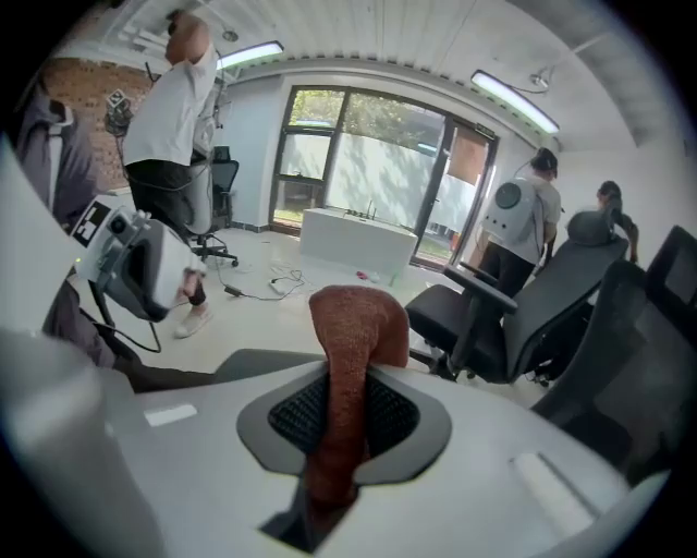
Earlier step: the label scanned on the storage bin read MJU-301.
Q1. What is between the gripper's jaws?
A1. A reddish-brown cloth

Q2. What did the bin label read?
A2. MJU-301

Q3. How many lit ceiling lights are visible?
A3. Two

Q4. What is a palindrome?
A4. A palindrome is a word or phrase that reads the same forwards and backwards.

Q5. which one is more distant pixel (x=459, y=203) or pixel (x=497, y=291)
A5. Pixel (x=459, y=203)

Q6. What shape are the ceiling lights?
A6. Long and rectangular

